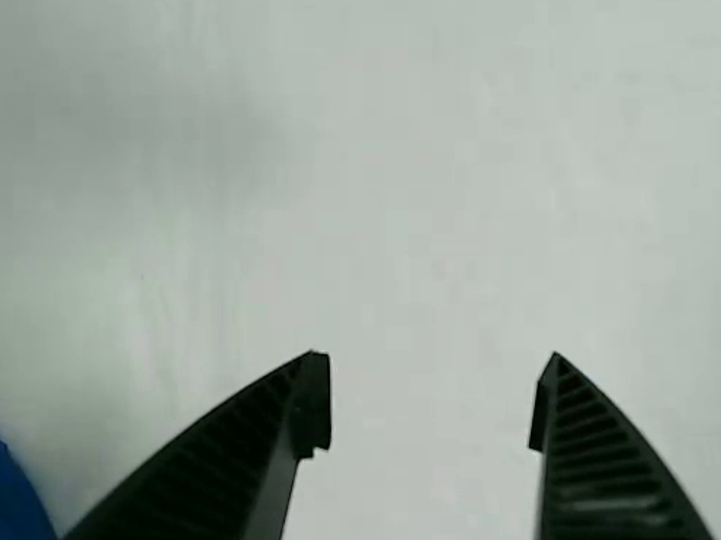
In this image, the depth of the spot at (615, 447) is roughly 9.8 cm.
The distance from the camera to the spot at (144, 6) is 19.8 cm.
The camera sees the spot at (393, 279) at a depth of 21.1 cm.
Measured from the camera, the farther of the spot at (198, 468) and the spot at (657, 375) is the spot at (657, 375).
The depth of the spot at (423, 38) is 19.9 cm.
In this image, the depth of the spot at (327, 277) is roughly 21.1 cm.
